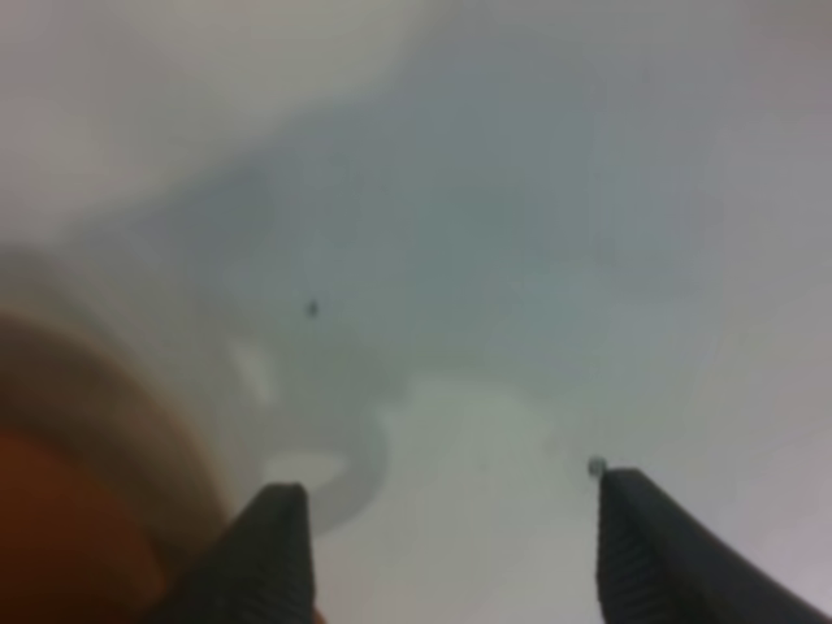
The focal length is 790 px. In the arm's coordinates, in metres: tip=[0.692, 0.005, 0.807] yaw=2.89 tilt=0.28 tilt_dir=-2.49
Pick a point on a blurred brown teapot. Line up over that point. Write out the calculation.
Blurred brown teapot: pixel (57, 520)
Going straight down, the gripper lands at: (384, 419)
Error right in the picture ~ -0.064 m
Error up in the picture ~ -0.016 m
Picture right, in the arm's axes = (cos(yaw), sin(yaw)) = (cos(2.89), sin(2.89)) = (-0.969, 0.249)
Picture up, in the arm's axes = (-sin(yaw), cos(yaw)) = (-0.249, -0.969)
Move = error right * picture right + error up * picture up = -0.064 * (-0.969, 0.249) + (-0.016) * (-0.249, -0.969) = (0.066, 0.000) m
New position = tip + move = (0.692, 0.005) + (0.066, 0.000) = (0.758, 0.005) m
Length of the move = sqrt(0.066**2 + 0.000**2) = 0.066 m
Lined up already (within 0.02 m)? 0.066 >= 0.02, so no
